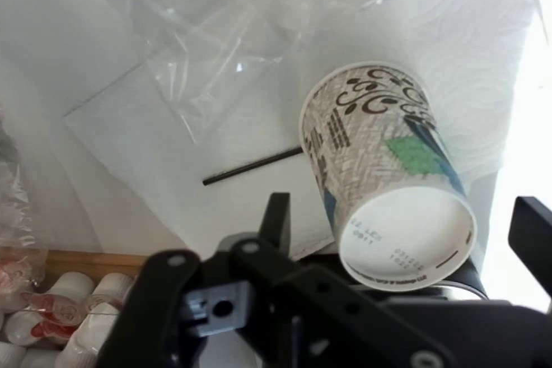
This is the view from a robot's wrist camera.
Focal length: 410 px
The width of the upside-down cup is 0.06m.
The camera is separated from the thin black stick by 0.29m.
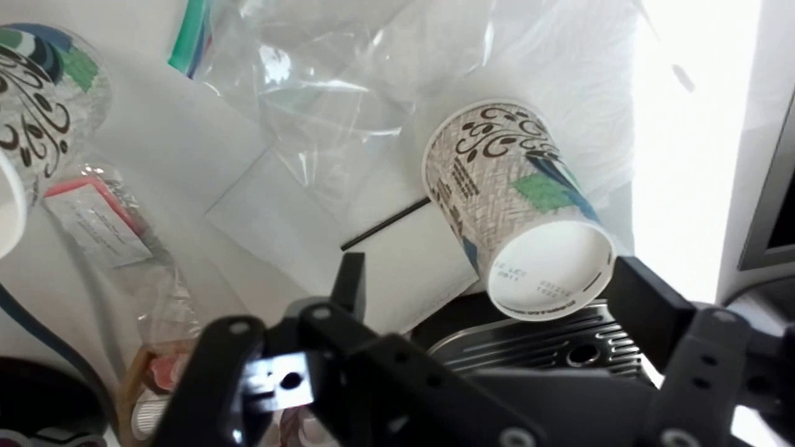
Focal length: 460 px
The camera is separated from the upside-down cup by 0.23m.
